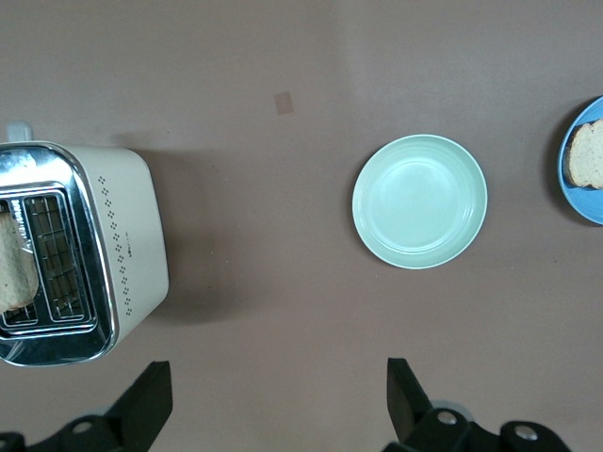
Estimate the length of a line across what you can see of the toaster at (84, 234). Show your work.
Actual size ≈ 24.4 cm
Edge pixels: (84, 146), (84, 361)
Size in the image = 361 - 146 = 215 px
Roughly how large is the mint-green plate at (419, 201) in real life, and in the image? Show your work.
Actual size ≈ 20.0 cm
Edge pixels: (352, 201), (486, 201)
Size in the image = 486 - 352 = 134 px
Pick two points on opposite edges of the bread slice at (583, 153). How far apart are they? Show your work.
Actual size ≈ 8.8 cm
Edge pixels: (583, 125), (583, 186)
Size in the image = 186 - 125 = 61 px
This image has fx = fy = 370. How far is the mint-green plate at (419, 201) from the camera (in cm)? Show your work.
Depth = focal length · actual size / size in the image = 370 · 20.0 / 134 = 55.2 cm
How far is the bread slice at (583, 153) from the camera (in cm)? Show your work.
Depth = focal length · actual size / size in the image = 370 · 8.8 / 61 = 53.4 cm
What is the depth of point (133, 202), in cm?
46.5
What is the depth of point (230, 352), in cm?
60.5
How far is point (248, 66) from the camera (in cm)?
52.3
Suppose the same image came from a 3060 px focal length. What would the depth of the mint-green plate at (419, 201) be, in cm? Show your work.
Depth = focal length · actual size / size in the image = 3060 · 20.0 / 134 = 456.7 cm
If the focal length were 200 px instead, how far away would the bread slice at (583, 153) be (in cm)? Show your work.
Depth = focal length · actual size / size in the image = 200 · 8.8 / 61 = 28.9 cm
